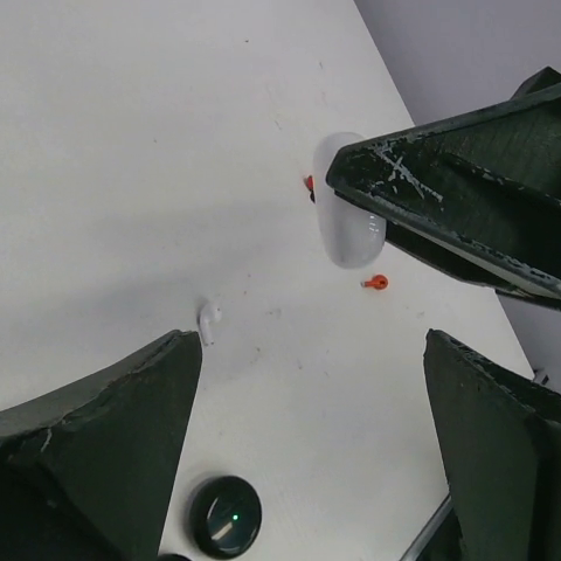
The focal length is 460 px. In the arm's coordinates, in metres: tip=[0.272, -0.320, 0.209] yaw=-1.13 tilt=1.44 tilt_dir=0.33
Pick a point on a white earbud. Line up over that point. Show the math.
White earbud: at (210, 314)
Where the gripper would land: (107, 431)
Gap right in the image ≈ 0.053 m
Gap up in the image ≈ 0.091 m
Image right, in the arm's axes = (cos(yaw), sin(yaw)) = (cos(-1.13), sin(-1.13)) = (0.427, -0.904)
Image up, in the arm's axes = (-sin(yaw), cos(yaw)) = (0.904, 0.427)
Move = gap right × image right + gap up × image up = 0.053 × (0.427, -0.904) + 0.091 × (0.904, 0.427) = (0.105, -0.009) m
New position = tip + move = (0.272, -0.320) + (0.105, -0.009) = (0.377, -0.329) m
Distance to move = √(0.105² + (-0.009)²) = 0.105 m
Lined up before moving (within 0.02 m)? 0.105 ≥ 0.02, so no
